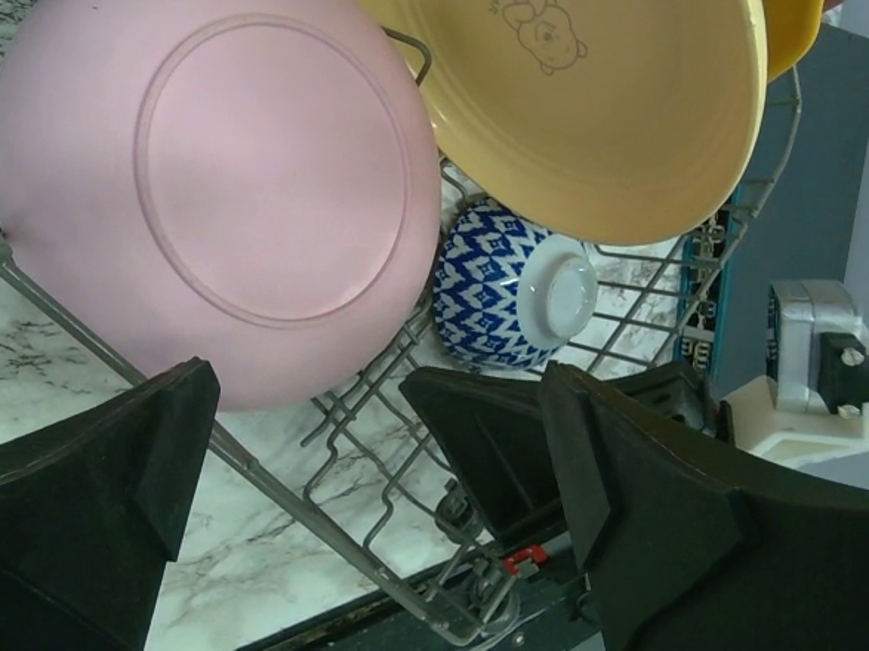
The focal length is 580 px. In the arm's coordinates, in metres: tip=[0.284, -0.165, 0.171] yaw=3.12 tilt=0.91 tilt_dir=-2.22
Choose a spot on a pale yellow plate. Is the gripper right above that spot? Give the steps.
Pale yellow plate: at (594, 89)
Spot straight below the gripper: (241, 317)
Gap right in the picture ≈ 0.134 m
Gap up in the picture ≈ 0.090 m
Picture right, in the arm's axes = (cos(yaw), sin(yaw)) = (cos(3.12), sin(3.12)) = (-1.000, 0.022)
Picture up, in the arm's axes = (-sin(yaw), cos(yaw)) = (-0.022, -1.000)
Move = gap right × picture right + gap up × picture up = 0.134 × (-1.000, 0.022) + 0.090 × (-0.022, -1.000) = (-0.136, -0.087) m
Target = tip + move = (0.284, -0.165) + (-0.136, -0.087) = (0.148, -0.252) m
Length of the move = √((-0.136)² + (-0.087)²) = 0.161 m
Lined up (within 0.02 m)? 0.161 ≥ 0.02, so no
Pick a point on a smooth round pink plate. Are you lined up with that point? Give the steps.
Smooth round pink plate: at (215, 178)
Spot straight below the gripper: (241, 317)
Gap right in the picture ≈ -0.005 m
Gap up in the picture ≈ 0.052 m
Picture right, in the arm's axes = (cos(yaw), sin(yaw)) = (cos(3.12), sin(3.12)) = (-1.000, 0.022)
Picture up, in the arm's axes = (-sin(yaw), cos(yaw)) = (-0.022, -1.000)
Move = gap right × picture right + gap up × picture up = -0.005 × (-1.000, 0.022) + 0.052 × (-0.022, -1.000) = (0.004, -0.052) m
Target = tip + move = (0.284, -0.165) + (0.004, -0.052) = (0.288, -0.217) m
Length of the move = √(0.004² + (-0.052)²) = 0.052 m
Lined up (within 0.02 m)? 0.052 ≥ 0.02, so no
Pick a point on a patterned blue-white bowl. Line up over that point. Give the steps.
Patterned blue-white bowl: at (514, 281)
Spot straight below the gripper: (241, 317)
Gap right in the picture ≈ 0.162 m
Gap up in the picture ≈ -0.002 m
Picture right, in the arm's axes = (cos(yaw), sin(yaw)) = (cos(3.12), sin(3.12)) = (-1.000, 0.022)
Picture up, in the arm's axes = (-sin(yaw), cos(yaw)) = (-0.022, -1.000)
Move = gap right × picture right + gap up × picture up = 0.162 × (-1.000, 0.022) + (-0.002) × (-0.022, -1.000) = (-0.162, 0.006) m
Target = tip + move = (0.284, -0.165) + (-0.162, 0.006) = (0.122, -0.159) m
Length of the move = √((-0.162)² + 0.006²) = 0.162 m
Already lined up (within 0.02 m)? 0.162 ≥ 0.02, so no
